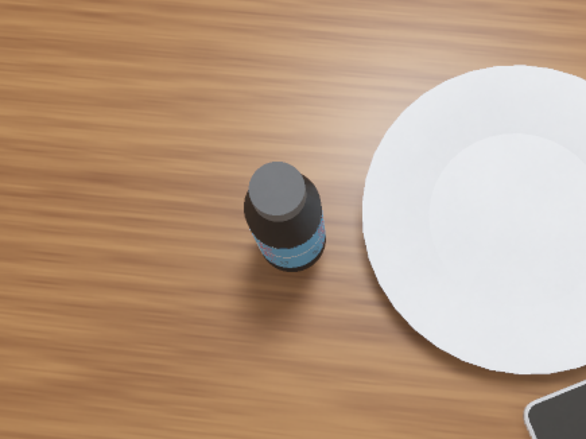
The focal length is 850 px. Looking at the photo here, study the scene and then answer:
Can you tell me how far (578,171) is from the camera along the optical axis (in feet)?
1.82

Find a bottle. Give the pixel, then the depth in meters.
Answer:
[286,217], 0.453 meters

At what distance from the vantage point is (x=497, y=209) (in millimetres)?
553

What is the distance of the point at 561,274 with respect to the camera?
0.54 metres

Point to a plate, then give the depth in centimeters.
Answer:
(523, 220), 55.0 centimeters

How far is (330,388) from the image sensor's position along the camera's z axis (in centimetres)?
53.5

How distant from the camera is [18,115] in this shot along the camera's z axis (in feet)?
1.97

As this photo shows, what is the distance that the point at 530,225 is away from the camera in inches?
21.60

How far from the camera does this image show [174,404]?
0.54m
